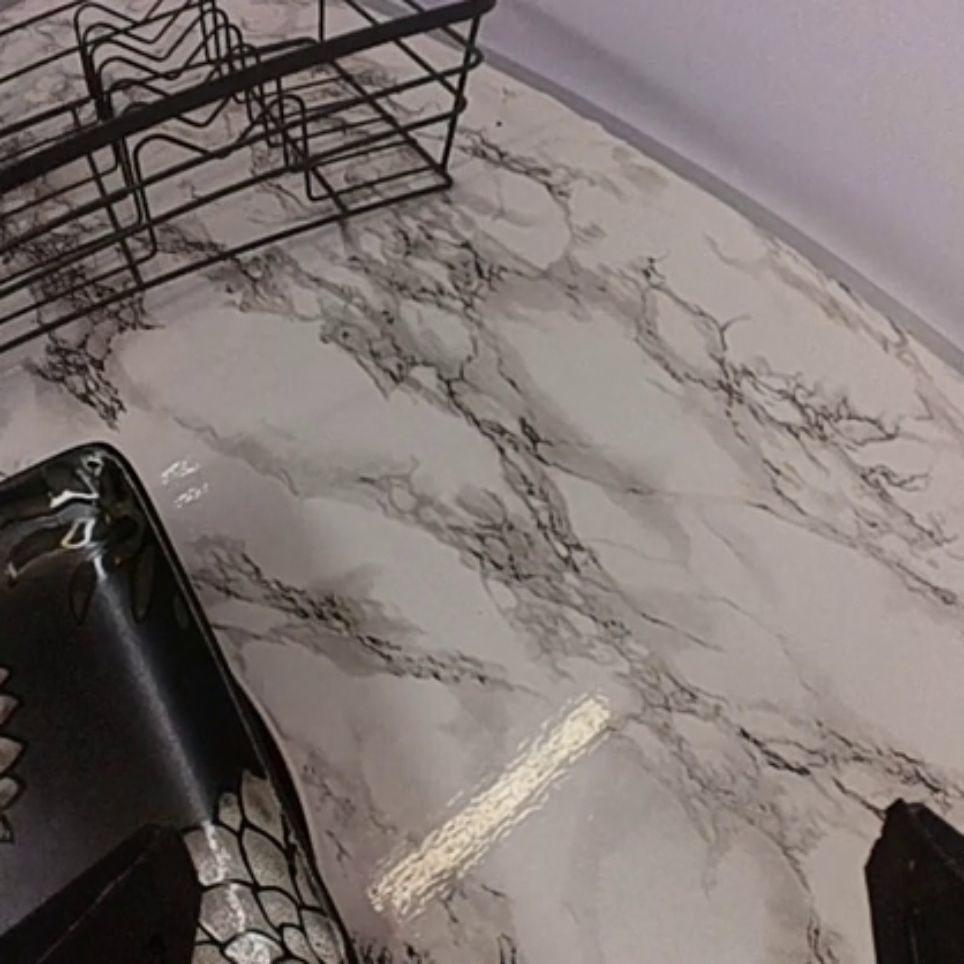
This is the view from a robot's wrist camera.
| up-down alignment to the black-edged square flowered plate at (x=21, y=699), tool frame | down: 2.7 inches |
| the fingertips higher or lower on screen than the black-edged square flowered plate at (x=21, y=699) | lower |
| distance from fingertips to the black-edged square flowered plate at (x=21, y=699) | 7.7 inches |
